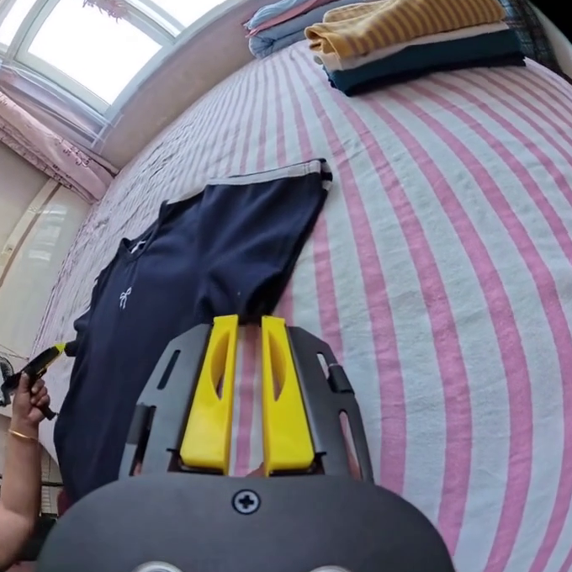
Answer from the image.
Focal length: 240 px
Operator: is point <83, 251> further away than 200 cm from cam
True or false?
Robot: False
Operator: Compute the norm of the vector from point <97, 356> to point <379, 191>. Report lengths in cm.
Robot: About 47.9 cm
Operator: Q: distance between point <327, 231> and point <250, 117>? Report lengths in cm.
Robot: About 41.8 cm
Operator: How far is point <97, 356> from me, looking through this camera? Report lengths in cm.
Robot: About 32.4 cm
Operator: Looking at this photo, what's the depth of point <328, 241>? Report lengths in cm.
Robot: About 18.4 cm
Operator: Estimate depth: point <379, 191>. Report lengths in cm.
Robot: About 17.8 cm
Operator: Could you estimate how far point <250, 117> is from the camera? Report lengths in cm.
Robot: About 44.2 cm
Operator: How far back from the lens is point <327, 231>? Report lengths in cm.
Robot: About 18.9 cm
